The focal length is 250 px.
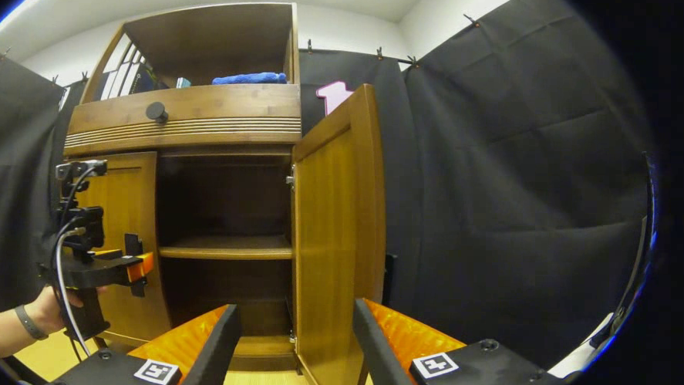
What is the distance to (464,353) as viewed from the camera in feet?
0.225

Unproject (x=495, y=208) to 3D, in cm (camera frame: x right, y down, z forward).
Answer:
(55.4, 5.7, 75.7)

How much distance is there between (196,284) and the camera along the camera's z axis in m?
0.638

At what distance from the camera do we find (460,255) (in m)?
0.860

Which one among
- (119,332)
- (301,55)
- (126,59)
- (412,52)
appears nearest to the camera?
(119,332)

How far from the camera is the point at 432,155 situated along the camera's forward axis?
1.056 m

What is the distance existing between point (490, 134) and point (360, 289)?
0.882 meters

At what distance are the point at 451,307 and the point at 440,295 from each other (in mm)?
82

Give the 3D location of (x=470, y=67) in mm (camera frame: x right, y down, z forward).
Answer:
(582, -593, 828)

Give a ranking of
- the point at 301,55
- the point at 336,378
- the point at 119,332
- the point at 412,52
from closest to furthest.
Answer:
the point at 336,378, the point at 119,332, the point at 301,55, the point at 412,52

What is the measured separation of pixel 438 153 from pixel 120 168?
1.105 m

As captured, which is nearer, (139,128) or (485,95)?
(139,128)

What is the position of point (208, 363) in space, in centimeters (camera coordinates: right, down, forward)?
(-5.1, 8.3, 6.8)

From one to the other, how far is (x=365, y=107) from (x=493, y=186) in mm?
794

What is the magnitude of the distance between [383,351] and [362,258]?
0.110 m

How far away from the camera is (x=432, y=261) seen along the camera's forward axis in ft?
3.193

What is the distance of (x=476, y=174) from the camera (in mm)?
849

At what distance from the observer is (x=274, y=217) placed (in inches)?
29.32

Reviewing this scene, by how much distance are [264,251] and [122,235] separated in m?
0.291

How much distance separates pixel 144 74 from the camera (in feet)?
1.424

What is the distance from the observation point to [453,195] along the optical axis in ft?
3.076

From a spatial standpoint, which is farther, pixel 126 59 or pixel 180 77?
pixel 180 77

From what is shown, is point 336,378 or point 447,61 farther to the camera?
point 447,61
